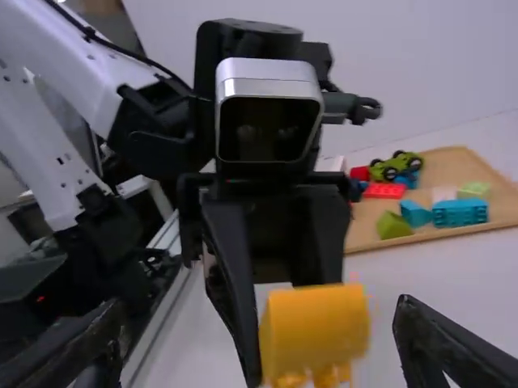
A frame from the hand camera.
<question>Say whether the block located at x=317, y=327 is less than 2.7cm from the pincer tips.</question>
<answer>yes</answer>
